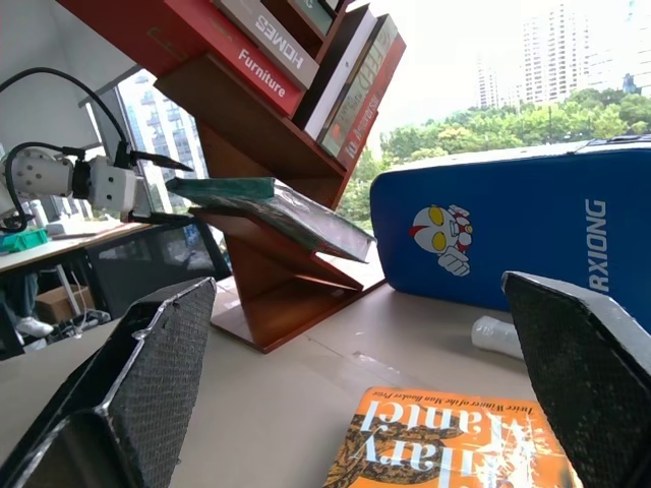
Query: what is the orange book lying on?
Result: it's lying on the light grey table top.
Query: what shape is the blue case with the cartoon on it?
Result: it's a long rectangle with rounded corners.
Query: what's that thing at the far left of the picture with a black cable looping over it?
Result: it's a white robot arm with a black gripper.
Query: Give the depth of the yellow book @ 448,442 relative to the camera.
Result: 243 millimeters
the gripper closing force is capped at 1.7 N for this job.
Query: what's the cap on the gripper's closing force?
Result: 1.7 N
